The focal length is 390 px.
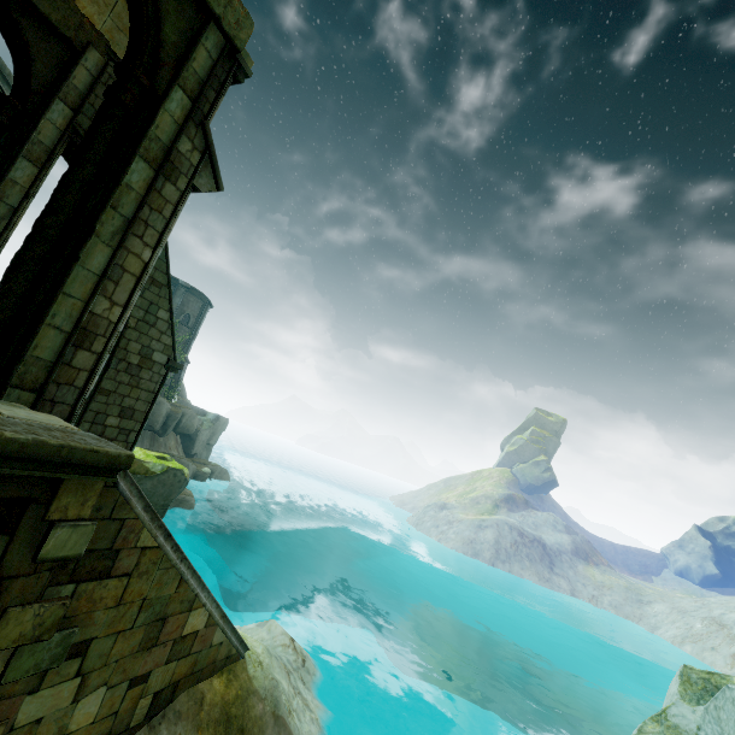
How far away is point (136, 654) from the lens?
17.6 feet

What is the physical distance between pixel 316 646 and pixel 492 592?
2722 cm

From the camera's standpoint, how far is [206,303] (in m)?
35.1

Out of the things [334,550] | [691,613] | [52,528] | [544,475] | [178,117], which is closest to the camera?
[52,528]

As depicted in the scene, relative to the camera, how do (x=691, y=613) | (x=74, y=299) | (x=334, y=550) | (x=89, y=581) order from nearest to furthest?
(x=89, y=581)
(x=74, y=299)
(x=691, y=613)
(x=334, y=550)

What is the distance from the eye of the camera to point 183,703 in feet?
20.5

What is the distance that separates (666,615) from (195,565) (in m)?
39.9

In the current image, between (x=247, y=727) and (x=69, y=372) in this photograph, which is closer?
(x=69, y=372)

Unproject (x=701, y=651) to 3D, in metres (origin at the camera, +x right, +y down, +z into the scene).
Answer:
(25.10, 21.32, 28.78)

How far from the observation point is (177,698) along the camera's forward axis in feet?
20.5

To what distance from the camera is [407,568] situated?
37.1 meters

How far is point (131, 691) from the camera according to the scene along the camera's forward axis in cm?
541

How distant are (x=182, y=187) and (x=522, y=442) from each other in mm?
74359

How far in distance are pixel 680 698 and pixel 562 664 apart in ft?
91.7

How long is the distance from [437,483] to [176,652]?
240ft

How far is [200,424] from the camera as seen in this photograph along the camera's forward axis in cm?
3612

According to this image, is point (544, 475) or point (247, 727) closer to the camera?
point (247, 727)

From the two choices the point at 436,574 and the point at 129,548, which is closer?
the point at 129,548

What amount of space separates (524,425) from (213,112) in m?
76.9

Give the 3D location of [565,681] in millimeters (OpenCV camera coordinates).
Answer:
(13511, 21406, 26107)

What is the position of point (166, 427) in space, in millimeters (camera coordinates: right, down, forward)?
(-15948, 4774, 30644)

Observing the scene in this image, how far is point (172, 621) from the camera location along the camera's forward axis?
19.1 feet

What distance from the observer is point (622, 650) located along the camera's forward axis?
31482 mm
